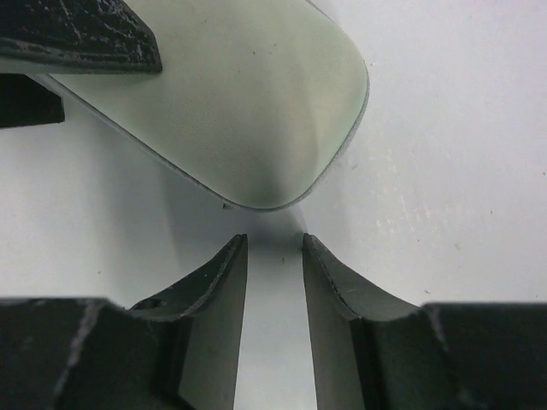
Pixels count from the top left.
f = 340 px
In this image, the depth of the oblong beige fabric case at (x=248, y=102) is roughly 4.5 in.
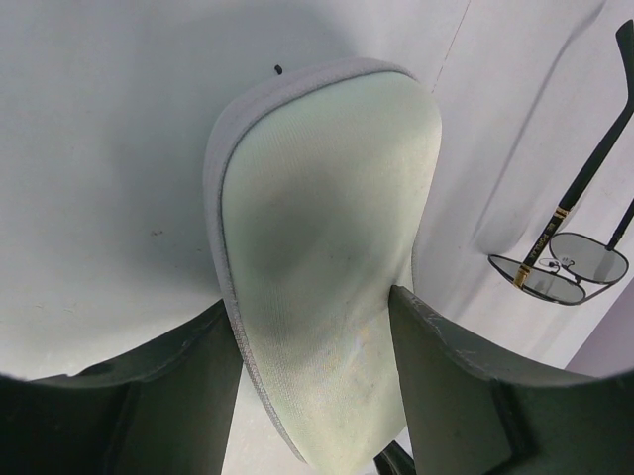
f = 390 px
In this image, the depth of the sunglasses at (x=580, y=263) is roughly 11.0 in.
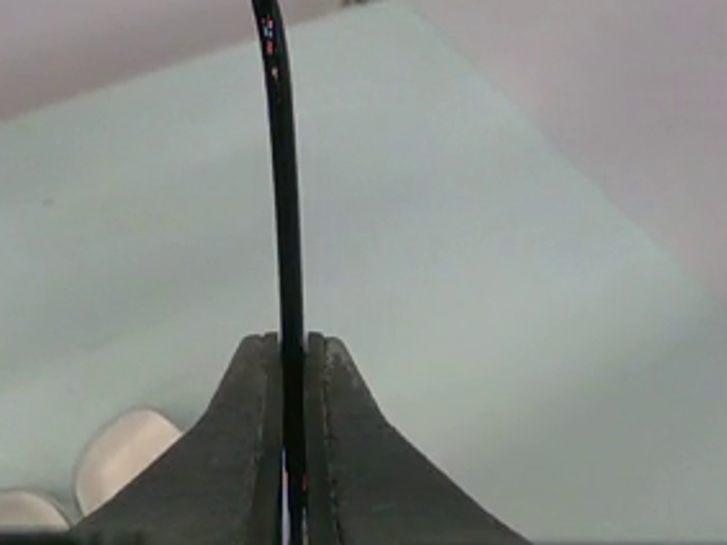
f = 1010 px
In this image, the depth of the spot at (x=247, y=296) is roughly 27.5 in.
